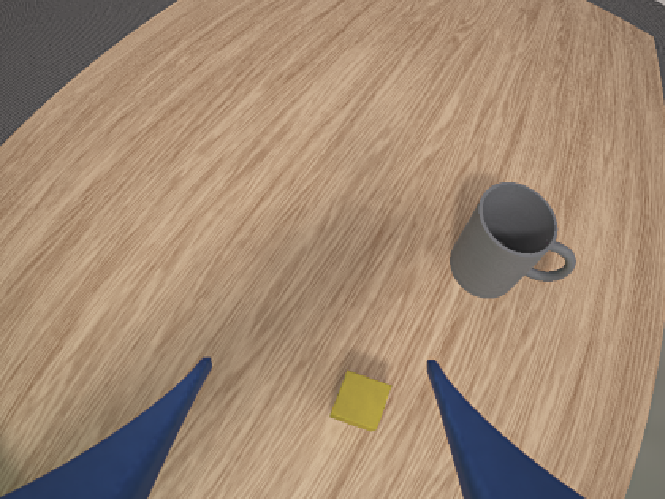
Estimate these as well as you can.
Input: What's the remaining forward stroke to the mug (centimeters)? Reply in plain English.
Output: 25.6 cm ahead.
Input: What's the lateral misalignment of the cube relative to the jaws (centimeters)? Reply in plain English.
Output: My estimate is 2.0 cm right.
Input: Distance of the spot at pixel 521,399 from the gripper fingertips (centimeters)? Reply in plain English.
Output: My estimate: 28.3 cm.
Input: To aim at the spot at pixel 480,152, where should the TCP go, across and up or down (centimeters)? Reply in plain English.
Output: 16.7 cm right and 4.5 cm up, then it's aligned.
